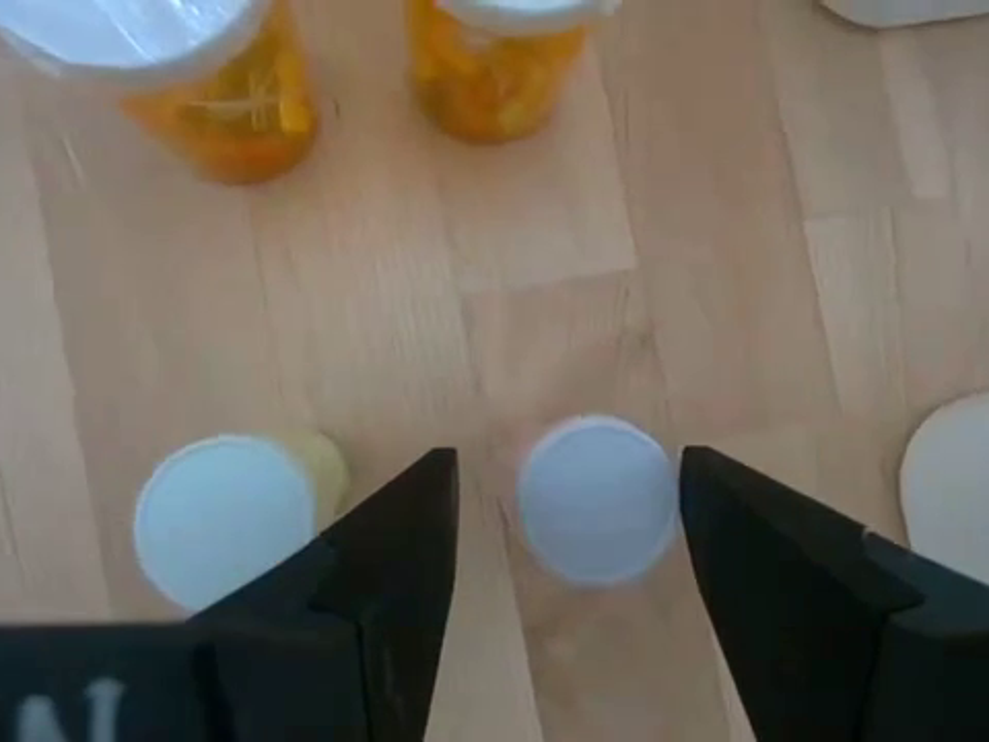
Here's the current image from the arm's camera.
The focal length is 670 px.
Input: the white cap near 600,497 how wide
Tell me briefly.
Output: About 2.5 centimeters, judging by the image.
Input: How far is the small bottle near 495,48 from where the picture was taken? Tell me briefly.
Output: About 12.1 centimeters from the camera.
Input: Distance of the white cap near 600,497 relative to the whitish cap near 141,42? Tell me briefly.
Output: About 9.6 centimeters.
